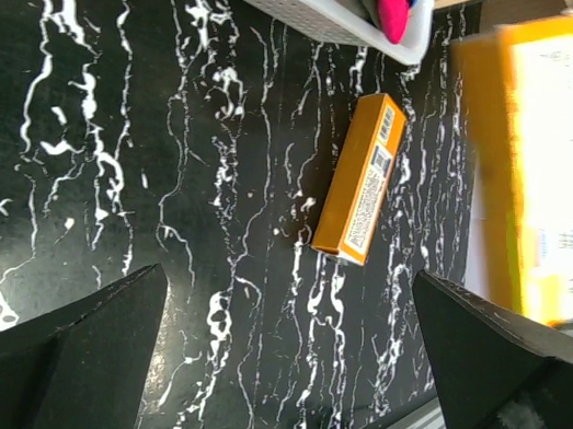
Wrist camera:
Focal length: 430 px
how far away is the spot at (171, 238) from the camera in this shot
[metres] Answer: 0.332 metres
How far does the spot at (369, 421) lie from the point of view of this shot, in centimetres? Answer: 56.7 centimetres
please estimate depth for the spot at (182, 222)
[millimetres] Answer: 338 millimetres
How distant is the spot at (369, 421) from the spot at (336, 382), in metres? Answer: 0.114 metres
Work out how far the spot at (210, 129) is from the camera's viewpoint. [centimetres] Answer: 35.2 centimetres
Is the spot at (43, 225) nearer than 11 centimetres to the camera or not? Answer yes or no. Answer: no
